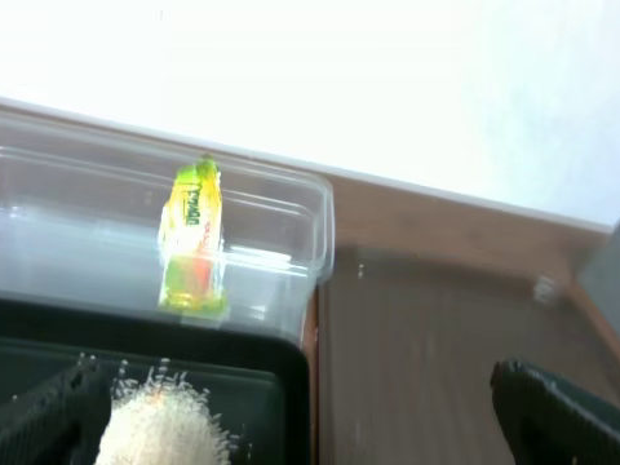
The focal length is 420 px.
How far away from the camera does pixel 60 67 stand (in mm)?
571

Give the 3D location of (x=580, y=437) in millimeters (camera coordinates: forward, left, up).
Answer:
(70, -45, -34)

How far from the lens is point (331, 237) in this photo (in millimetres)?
316

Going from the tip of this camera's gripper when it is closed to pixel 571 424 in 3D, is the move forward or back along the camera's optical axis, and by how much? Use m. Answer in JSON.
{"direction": "back", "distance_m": 0.024}

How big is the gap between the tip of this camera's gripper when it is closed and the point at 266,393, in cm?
23.5

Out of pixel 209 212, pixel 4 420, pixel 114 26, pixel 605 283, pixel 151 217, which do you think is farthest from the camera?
pixel 114 26

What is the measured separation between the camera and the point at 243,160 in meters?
0.594

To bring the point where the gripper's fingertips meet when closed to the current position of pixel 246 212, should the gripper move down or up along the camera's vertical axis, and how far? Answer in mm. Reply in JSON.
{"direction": "up", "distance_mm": 53}

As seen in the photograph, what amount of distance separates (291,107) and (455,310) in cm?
34.7

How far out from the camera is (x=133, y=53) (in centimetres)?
55.8

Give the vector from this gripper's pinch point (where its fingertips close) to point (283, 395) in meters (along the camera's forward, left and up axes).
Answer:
(0.218, 0.016, -0.088)

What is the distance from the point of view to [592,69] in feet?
1.794

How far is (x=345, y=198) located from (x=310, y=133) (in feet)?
0.371

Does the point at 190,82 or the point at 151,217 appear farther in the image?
the point at 190,82

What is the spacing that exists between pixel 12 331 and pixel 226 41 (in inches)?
16.57

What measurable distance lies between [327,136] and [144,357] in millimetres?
407

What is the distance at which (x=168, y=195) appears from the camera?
41.1 centimetres

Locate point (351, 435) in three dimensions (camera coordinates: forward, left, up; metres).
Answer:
(0.300, -0.030, -0.146)

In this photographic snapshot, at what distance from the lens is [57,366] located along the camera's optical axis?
0.290 m

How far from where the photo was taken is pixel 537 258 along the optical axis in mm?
558

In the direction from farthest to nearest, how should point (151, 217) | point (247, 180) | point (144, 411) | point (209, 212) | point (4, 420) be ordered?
point (151, 217) > point (247, 180) > point (209, 212) > point (144, 411) > point (4, 420)

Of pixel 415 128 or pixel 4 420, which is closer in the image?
pixel 4 420

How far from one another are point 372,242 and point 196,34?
1.155 ft

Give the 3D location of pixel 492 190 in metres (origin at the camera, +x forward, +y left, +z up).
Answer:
(0.649, -0.280, 0.065)

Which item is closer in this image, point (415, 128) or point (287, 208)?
point (287, 208)

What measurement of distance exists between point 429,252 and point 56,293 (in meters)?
0.394

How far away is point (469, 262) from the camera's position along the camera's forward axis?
20.07 inches
